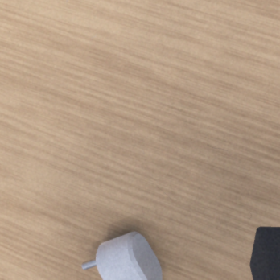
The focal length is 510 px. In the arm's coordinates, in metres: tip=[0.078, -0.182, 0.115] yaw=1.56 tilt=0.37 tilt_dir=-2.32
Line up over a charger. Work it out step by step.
Charger: pixel (126, 259)
Where the gripper would land: (183, 99)
Error right in the image ≈ -0.023 m
Error up in the image ≈ -0.087 m
Image right, in the arm's axes = (cos(yaw), sin(yaw)) = (cos(1.56), sin(1.56)) = (0.011, 1.000)
Image up, in the arm's axes = (-sin(yaw), cos(yaw)) = (-1.000, 0.011)
Move = error right * image right + error up * image up = -0.023 * (0.011, 1.000) + (-0.087) * (-1.000, 0.011) = (0.087, -0.024) m
New position = tip + move = (0.078, -0.182) + (0.087, -0.024) = (0.165, -0.206) m
Distance to move = sqrt(0.087^2 + (-0.024)^2) = 0.090 m
Already lined up (within 0.02 m)? 0.090 >= 0.02, so no
